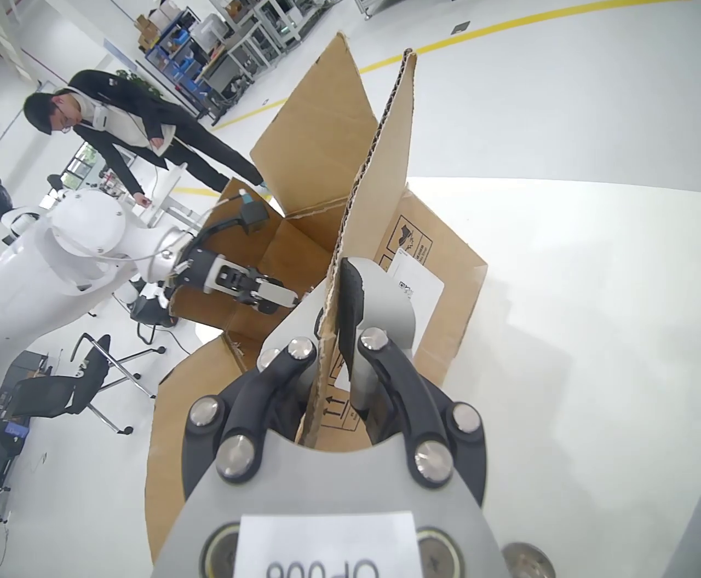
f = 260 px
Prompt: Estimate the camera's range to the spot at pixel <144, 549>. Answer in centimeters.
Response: Approx. 129.7 cm

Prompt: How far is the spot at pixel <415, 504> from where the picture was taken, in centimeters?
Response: Approx. 5.1 cm

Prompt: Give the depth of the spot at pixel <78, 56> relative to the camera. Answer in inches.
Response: Approx. 163.7 in

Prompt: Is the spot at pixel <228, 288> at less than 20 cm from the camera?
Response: Nope

